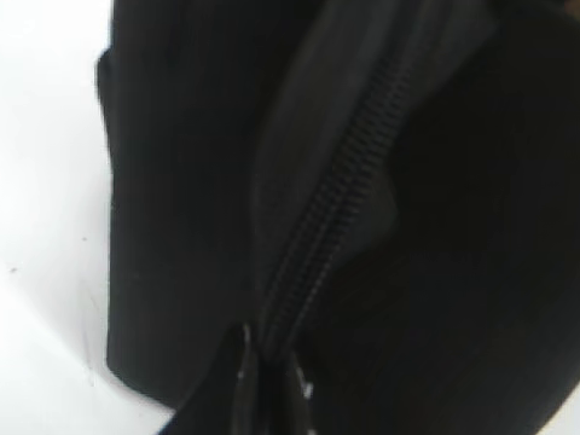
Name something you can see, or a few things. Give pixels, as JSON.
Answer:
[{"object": "zip track", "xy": [352, 184]}]

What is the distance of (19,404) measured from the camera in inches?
7.69

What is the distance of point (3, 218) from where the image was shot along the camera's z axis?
0.23 metres

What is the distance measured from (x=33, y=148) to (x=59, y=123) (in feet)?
0.06

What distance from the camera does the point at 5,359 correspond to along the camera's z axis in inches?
7.97

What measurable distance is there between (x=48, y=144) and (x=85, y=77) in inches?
1.64

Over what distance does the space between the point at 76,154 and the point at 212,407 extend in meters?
0.19

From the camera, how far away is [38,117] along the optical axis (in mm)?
260

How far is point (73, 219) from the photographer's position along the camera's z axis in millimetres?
235

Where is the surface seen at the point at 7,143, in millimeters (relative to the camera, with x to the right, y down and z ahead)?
(-121, -32, 251)

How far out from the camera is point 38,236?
0.23 meters

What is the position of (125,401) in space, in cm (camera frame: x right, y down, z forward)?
(-5.6, 6.3, 20.0)

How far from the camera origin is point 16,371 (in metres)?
0.20

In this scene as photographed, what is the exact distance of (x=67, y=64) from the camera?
10.96 inches
